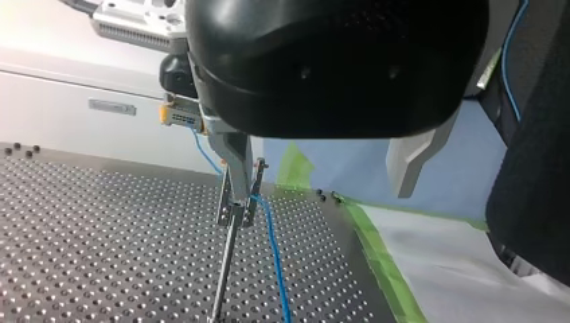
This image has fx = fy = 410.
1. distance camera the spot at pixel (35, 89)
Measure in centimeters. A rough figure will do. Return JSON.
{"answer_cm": 108}
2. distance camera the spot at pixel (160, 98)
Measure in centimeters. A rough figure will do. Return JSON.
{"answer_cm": 114}
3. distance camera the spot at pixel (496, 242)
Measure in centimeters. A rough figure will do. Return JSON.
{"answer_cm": 79}
